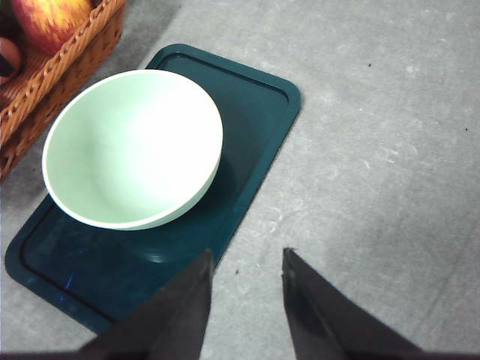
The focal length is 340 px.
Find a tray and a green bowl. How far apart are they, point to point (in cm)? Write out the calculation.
Tray: pixel (95, 273), depth ≈ 27.3 cm
Green bowl: pixel (132, 150), depth ≈ 30.8 cm
Gap across the image ≈ 10.3 cm
Depth gap = 30.8 − 27.3 = 3.5 cm
Distance = √(gap across the image² + depth gap²) = √(10.3² + 3.5²) = 10.9 cm
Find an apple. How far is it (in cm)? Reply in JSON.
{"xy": [49, 22], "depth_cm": 31.0}
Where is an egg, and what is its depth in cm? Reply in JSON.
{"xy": [10, 56], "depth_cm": 35.0}
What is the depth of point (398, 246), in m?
0.268
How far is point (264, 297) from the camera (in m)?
0.260
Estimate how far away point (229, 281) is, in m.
0.267
